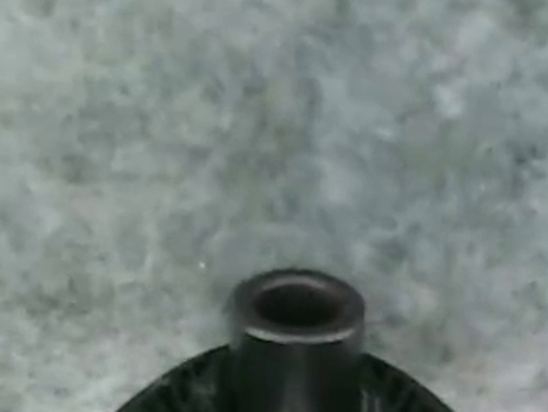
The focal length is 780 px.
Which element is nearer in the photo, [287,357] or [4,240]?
[287,357]

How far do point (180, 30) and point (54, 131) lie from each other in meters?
0.024

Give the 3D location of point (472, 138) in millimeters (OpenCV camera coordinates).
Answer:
(28, -10, 108)

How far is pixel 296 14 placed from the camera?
10.6cm

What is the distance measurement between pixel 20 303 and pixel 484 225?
7.2 centimetres

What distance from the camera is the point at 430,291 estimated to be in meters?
0.117

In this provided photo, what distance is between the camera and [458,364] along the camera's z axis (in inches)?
4.76

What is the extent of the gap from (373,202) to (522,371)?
37 millimetres

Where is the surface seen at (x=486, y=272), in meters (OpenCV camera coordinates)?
(0.032, 0.010, 0.115)

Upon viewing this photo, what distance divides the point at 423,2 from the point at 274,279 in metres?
0.044

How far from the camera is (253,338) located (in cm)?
10.3

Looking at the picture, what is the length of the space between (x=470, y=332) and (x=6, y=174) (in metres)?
0.073

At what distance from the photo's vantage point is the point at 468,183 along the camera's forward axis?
11.0 cm

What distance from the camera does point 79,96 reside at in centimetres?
11.4

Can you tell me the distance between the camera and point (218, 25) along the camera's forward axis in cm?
10.8

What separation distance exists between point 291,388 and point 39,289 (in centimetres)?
4.5

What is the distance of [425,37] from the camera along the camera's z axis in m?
0.104

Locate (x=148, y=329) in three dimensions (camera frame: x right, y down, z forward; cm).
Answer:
(-2.0, 1.9, 12.5)

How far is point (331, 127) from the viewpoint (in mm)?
110
